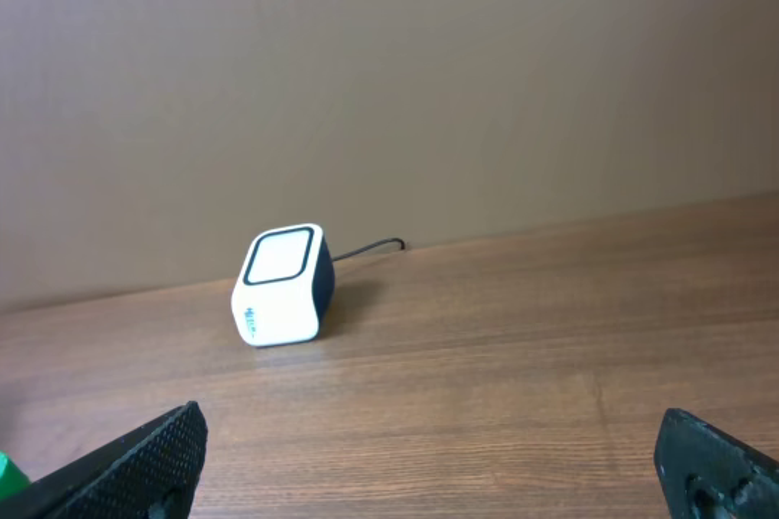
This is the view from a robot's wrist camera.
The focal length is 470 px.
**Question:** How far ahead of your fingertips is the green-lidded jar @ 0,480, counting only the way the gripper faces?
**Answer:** 119 mm.

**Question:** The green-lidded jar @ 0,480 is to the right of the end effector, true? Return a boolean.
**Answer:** False

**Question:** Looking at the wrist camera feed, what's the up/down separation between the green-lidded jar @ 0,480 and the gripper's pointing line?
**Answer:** Down: 160 mm.

